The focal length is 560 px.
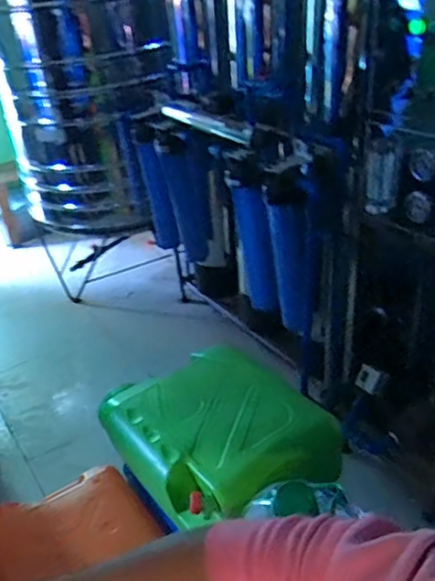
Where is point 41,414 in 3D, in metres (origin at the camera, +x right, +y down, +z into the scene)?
(-0.745, 0.525, 2.302)

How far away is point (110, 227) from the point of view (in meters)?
2.914

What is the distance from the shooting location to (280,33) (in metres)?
1.840

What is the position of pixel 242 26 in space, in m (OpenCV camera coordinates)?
(0.080, -0.855, 1.928)

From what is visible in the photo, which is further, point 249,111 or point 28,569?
point 249,111

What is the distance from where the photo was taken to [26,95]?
270.1cm

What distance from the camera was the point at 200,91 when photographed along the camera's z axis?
7.068 feet

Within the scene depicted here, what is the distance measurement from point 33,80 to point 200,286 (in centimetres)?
121.7

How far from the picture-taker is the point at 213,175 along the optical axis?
7.529 feet

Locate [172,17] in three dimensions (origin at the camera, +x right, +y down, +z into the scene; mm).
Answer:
(-168, -987, 2150)

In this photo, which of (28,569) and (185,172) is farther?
(185,172)

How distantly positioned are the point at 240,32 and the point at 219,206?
685mm

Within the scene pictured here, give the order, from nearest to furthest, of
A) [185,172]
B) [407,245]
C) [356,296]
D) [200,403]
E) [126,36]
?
[200,403], [407,245], [356,296], [185,172], [126,36]

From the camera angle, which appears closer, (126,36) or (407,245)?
(407,245)

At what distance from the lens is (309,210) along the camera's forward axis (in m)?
1.685

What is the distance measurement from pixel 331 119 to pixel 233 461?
1.141 meters

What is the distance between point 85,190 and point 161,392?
1936 millimetres

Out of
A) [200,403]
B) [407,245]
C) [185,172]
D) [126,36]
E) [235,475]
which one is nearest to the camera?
[235,475]

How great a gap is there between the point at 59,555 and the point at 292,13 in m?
1.626

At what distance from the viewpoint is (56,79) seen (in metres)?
2.641

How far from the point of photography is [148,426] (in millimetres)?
1022

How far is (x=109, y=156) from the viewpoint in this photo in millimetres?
2785

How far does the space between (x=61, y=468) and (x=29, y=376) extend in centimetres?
57.0
